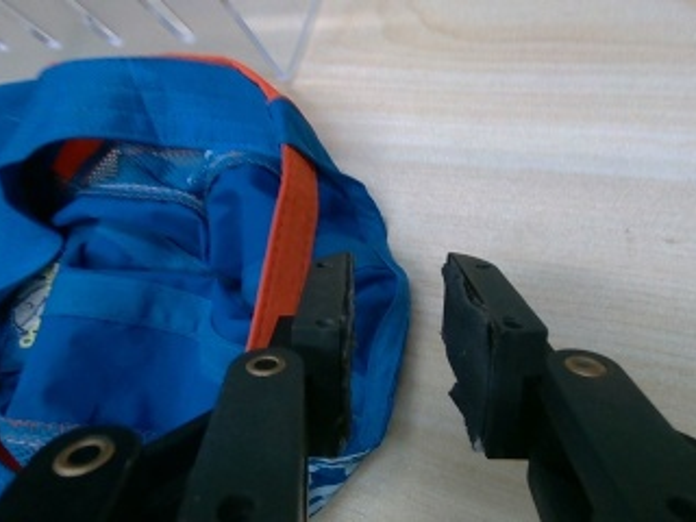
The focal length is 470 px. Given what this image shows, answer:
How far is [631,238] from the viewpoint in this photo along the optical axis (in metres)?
0.126

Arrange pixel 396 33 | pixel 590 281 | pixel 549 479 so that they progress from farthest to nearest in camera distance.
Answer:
pixel 396 33
pixel 590 281
pixel 549 479

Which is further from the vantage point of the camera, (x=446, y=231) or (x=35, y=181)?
(x=35, y=181)

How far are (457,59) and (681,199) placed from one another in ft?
0.276

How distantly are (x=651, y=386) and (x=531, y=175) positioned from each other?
66mm

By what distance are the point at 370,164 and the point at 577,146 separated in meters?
0.065

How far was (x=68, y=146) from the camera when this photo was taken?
0.185 m

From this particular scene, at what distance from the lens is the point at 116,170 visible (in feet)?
0.583

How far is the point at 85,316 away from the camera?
137 mm

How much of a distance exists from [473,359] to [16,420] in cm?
12.4

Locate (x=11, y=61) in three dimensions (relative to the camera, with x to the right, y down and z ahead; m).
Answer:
(-0.170, -0.101, 0.241)

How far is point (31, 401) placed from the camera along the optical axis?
129 mm

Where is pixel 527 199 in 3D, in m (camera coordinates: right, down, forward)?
(0.053, -0.018, 0.140)

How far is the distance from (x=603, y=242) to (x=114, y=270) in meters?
0.145

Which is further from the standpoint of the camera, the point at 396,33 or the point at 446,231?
the point at 396,33

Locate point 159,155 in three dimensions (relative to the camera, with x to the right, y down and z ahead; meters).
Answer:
(-0.069, -0.039, 0.176)

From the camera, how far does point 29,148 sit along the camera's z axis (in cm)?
16.3

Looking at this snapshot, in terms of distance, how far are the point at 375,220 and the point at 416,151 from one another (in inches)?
1.11

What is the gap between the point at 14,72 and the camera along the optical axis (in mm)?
255

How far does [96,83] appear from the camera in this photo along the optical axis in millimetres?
167

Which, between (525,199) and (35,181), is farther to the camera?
(35,181)

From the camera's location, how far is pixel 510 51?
157mm

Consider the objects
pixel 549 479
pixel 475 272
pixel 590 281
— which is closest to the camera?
pixel 549 479
